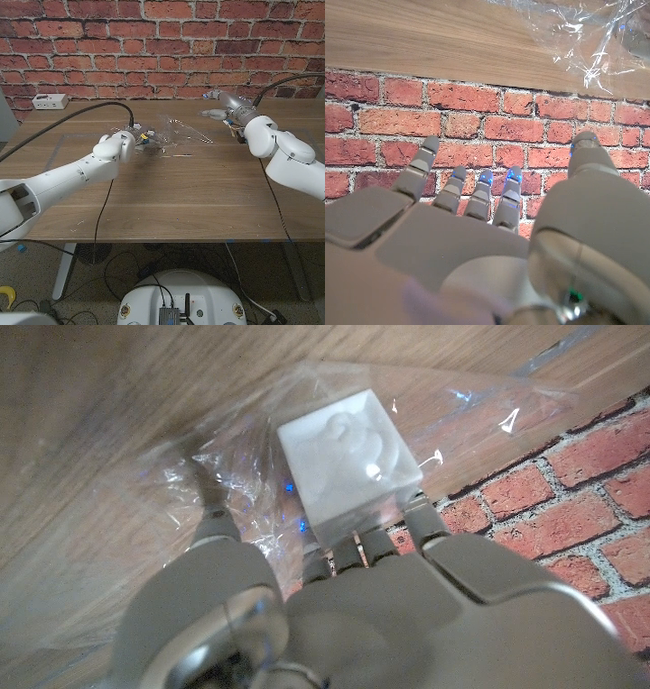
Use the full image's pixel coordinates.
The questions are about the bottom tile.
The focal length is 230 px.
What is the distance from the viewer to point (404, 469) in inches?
3.26

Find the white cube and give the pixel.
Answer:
[349, 462]

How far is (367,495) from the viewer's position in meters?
0.08

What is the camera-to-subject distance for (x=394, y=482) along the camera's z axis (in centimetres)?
8.3
